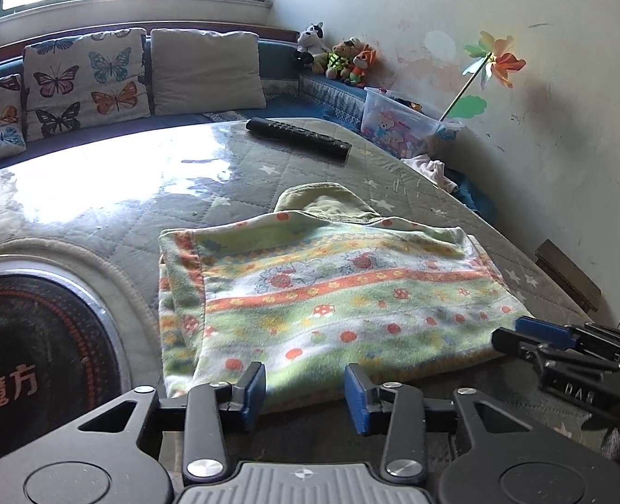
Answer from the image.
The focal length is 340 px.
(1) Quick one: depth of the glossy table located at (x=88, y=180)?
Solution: 12.5 inches.
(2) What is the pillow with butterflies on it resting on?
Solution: The blue sofa.
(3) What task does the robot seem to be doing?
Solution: It seems to be folding a piece of clothing on the table.
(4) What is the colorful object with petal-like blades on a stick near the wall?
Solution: It is a toy pinwheel.
